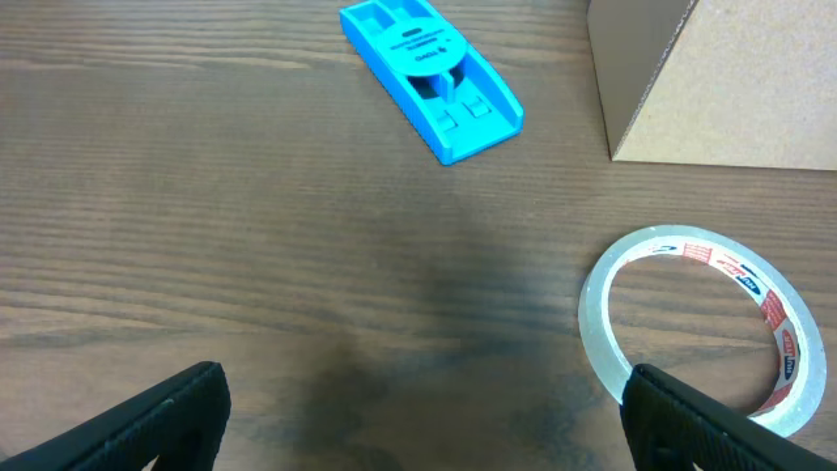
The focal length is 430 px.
end effector centering move for the box at pixel (716, 67) (centimeters; use signs: + is right and down) = [12.4, -5.8]
fingertip move to the tape roll at pixel (782, 414) (centimeters; use signs: + is right and down and forward) = [13.4, 5.5, 4.0]
TCP lateral offset to the blue eraser at pixel (449, 90) (centimeters; positive means right) = 1.6
